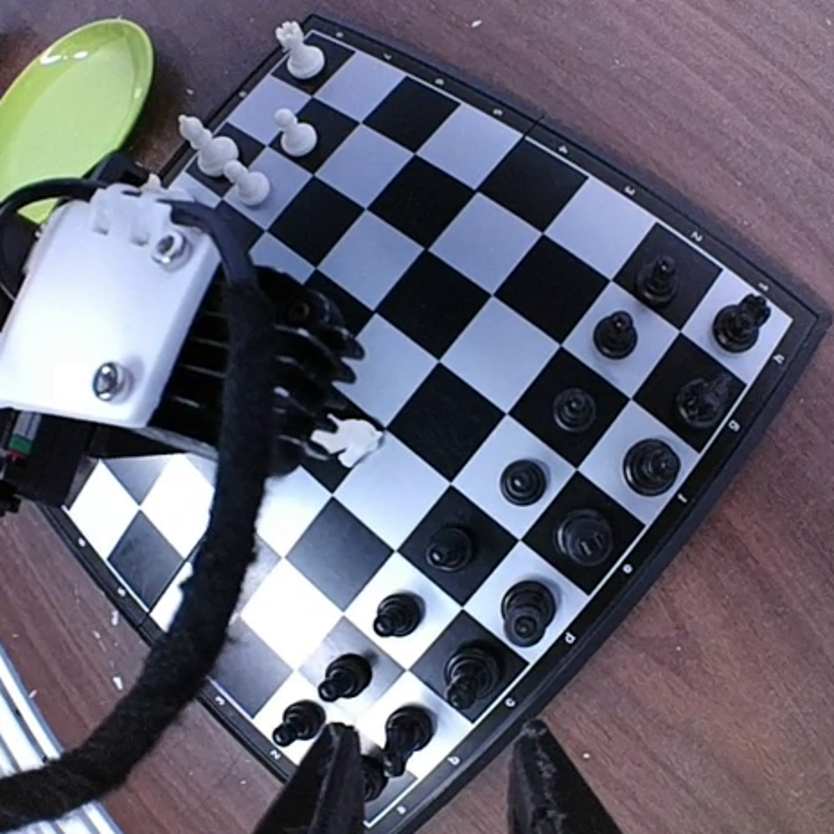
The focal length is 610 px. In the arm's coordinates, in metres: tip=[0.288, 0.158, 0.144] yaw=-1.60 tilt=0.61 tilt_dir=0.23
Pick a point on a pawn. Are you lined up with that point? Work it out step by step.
Pawn: at (297, 137)
Where the gripper would land if it went straight down: (493, 631)
Error right in the image: about -0.075 m
Error up in the image: about 0.202 m
Image right, in the arm's axes = (cos(yaw), sin(yaw)) = (cos(-1.60), sin(-1.60)) = (-0.029, -1.000)
Image up, in the arm's axes = (-sin(yaw), cos(yaw)) = (1.000, -0.029)
Move = error right * image right + error up * image up = -0.075 * (-0.029, -1.000) + 0.202 * (1.000, -0.029) = (0.204, 0.069) m
Goal = tip + move = (0.288, 0.158) + (0.204, 0.069) = (0.492, 0.227) m
Length of the move = sqrt(0.204^2 + 0.069^2) = 0.215 m
Lined up (within 0.02 m)? 0.215 >= 0.02, so no
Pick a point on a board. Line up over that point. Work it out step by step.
Board: at (473, 241)
Where the gripper would land if it went straight down: (493, 631)
Error right in the image: about -0.002 m
Error up in the image: about 0.144 m
Image right, in the arm's axes = (cos(yaw), sin(yaw)) = (cos(-1.60), sin(-1.60)) = (-0.029, -1.000)
Image up, in the arm's axes = (-sin(yaw), cos(yaw)) = (1.000, -0.029)
Move = error right * image right + error up * image up = -0.002 * (-0.029, -1.000) + 0.144 * (1.000, -0.029) = (0.144, -0.002) m
Goal = tip + move = (0.288, 0.158) + (0.144, -0.002) = (0.432, 0.156) m
Length of the move = sqrt(0.144^2 + (-0.002)^2) = 0.144 m
Already lined up (within 0.02 m)? 0.144 >= 0.02, so no
